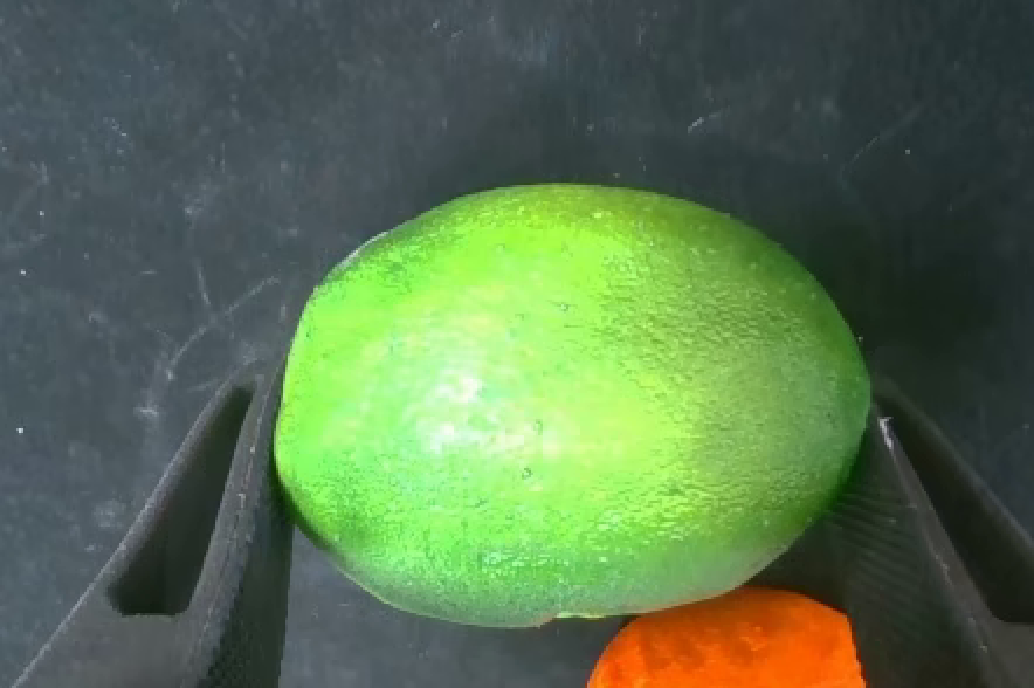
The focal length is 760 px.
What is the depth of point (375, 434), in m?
0.089
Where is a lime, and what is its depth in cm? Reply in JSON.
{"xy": [571, 401], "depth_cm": 8.4}
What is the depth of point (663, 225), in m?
0.091
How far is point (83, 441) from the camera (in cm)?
15.0
